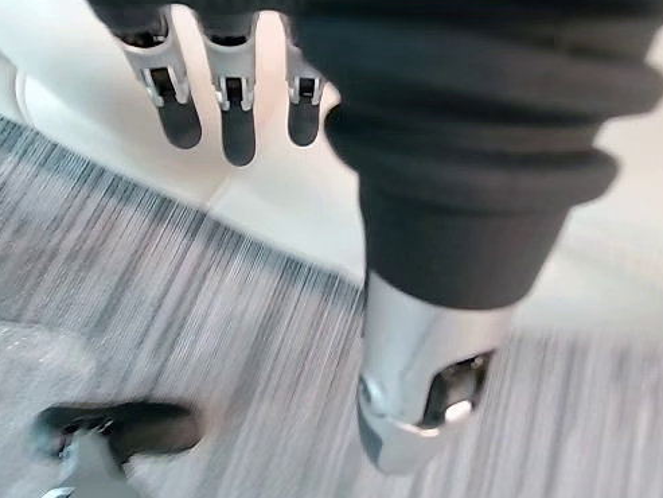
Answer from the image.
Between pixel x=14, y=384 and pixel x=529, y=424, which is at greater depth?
The more distant is pixel x=529, y=424.
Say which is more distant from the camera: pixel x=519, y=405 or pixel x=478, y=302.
Pixel x=519, y=405.
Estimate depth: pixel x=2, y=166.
About 483 millimetres.
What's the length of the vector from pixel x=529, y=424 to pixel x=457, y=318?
I get 840 millimetres.
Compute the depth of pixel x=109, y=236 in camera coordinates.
The depth is 528 millimetres.
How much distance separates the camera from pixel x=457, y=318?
It's 66 millimetres away.
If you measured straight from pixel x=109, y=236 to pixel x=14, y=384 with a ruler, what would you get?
About 205 millimetres, straight-line.
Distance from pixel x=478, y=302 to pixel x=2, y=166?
Roughly 616 millimetres in a straight line.
